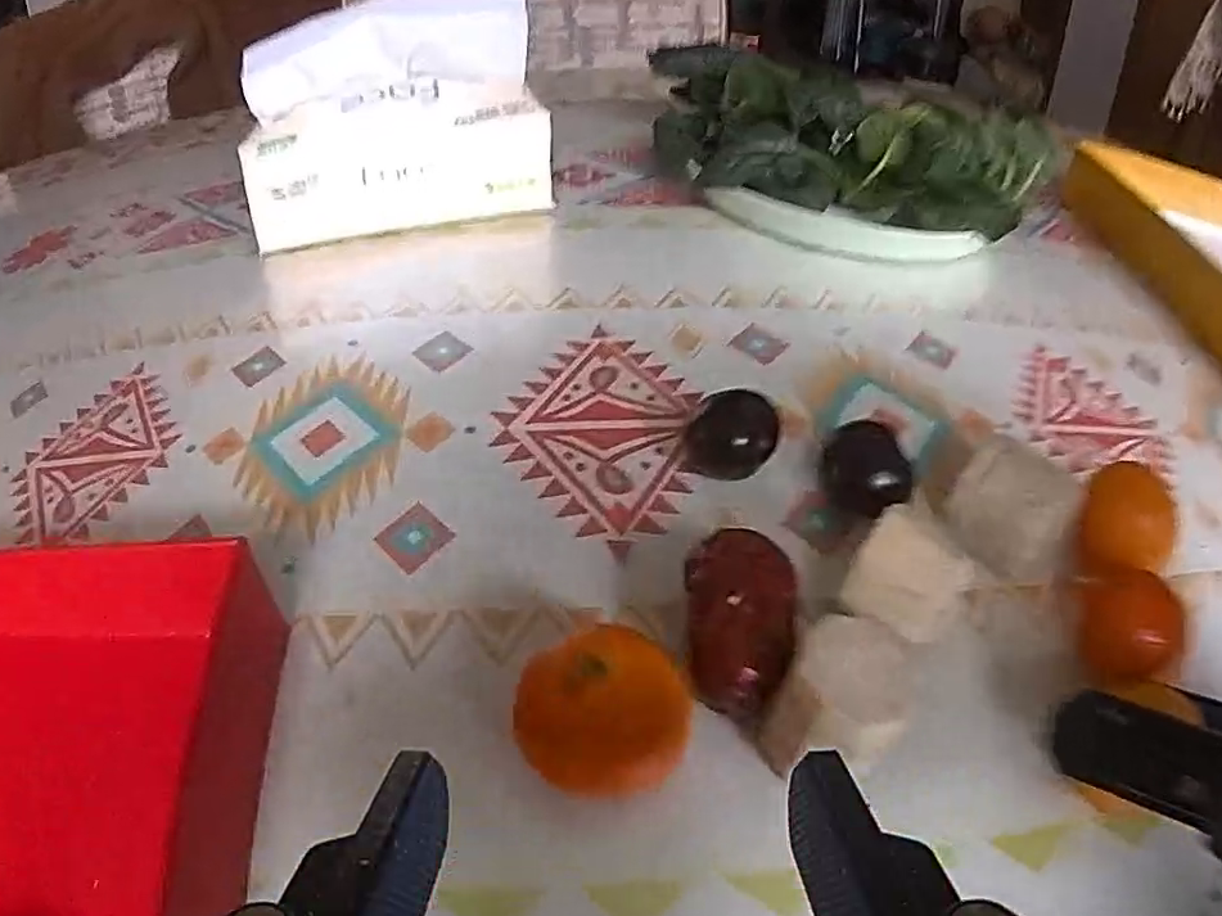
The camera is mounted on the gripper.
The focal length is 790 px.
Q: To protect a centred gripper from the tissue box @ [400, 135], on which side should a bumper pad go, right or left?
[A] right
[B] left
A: [B] left
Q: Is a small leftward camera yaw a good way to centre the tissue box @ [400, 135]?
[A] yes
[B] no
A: [A] yes
